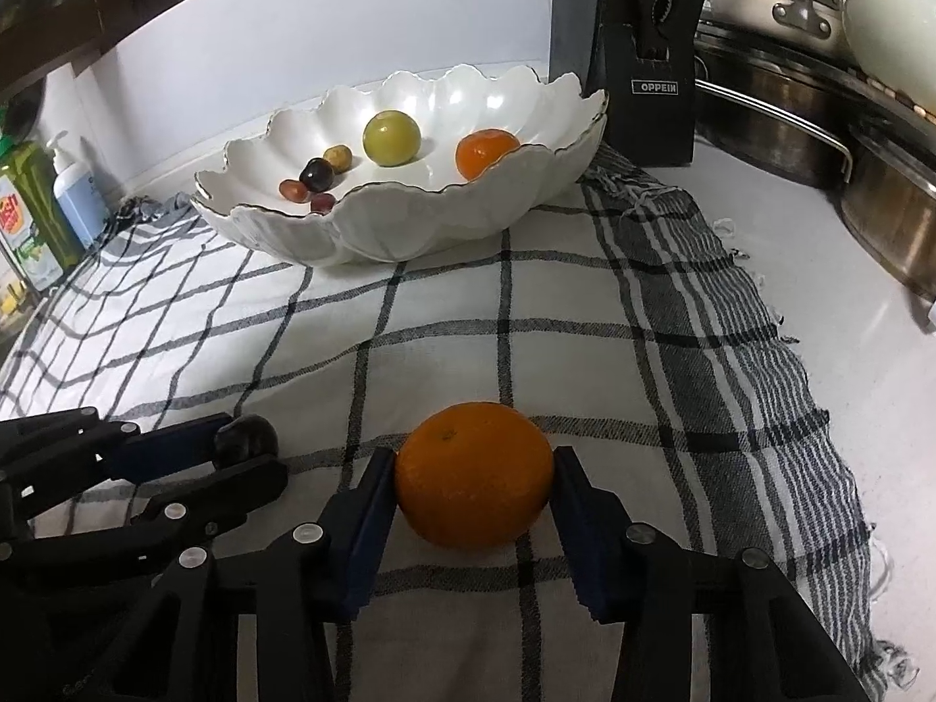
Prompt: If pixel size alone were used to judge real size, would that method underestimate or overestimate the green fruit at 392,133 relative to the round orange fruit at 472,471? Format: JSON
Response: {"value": "underestimate"}

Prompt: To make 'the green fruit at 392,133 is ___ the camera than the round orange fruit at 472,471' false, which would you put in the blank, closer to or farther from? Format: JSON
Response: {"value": "closer to"}

